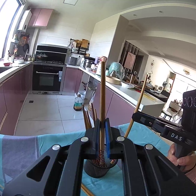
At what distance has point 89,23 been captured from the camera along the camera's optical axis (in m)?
2.05

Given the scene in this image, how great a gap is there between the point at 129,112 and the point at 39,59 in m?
2.06

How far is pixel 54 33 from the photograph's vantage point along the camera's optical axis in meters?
1.80

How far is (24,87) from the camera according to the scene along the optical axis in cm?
138.3

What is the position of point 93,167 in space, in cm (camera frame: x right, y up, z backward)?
(-1.3, -16.5, -17.6)

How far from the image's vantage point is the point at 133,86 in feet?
3.44

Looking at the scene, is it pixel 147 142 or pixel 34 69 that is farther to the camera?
pixel 34 69

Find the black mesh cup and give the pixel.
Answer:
(97, 170)

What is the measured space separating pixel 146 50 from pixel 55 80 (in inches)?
155.37

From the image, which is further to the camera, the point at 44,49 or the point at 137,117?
the point at 44,49

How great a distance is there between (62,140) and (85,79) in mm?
1626

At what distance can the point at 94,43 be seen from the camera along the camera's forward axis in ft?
6.95

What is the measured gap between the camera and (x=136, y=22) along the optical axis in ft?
5.03

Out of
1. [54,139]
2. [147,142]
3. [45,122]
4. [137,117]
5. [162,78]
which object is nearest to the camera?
[137,117]

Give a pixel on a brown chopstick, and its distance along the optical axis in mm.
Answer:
(102,96), 109 mm

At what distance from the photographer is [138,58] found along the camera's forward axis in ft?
11.81

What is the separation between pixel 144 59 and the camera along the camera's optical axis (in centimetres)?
372.8

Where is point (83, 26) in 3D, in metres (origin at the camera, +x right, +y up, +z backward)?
(-0.428, 2.012, -2.047)

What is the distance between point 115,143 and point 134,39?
3301mm
